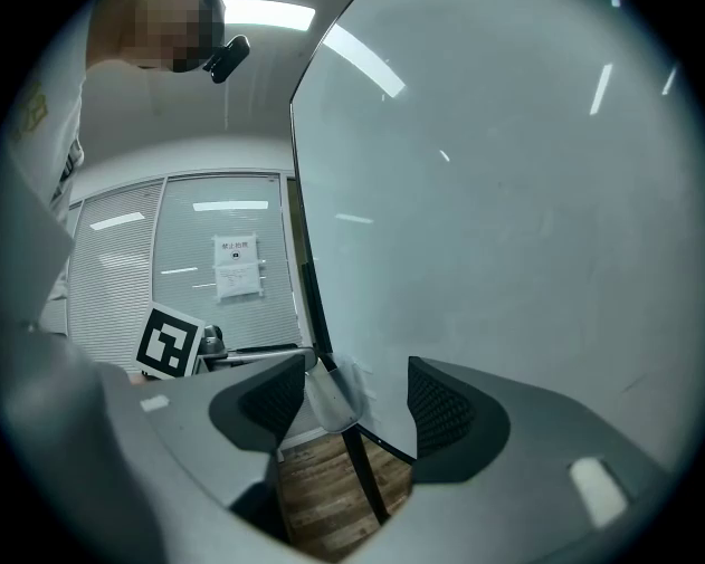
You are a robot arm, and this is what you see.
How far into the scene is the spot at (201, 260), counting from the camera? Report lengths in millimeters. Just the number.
974
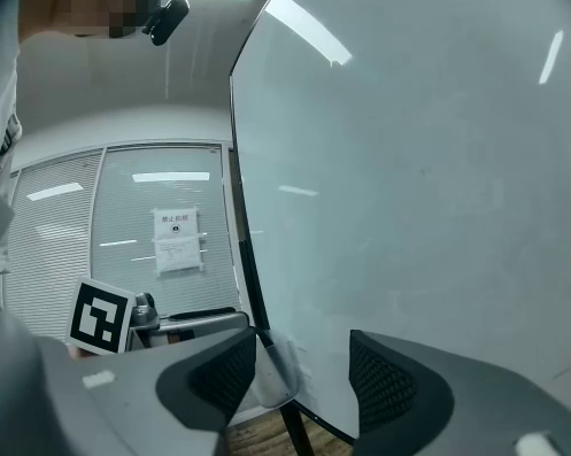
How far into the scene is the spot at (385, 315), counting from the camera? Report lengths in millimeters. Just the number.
107
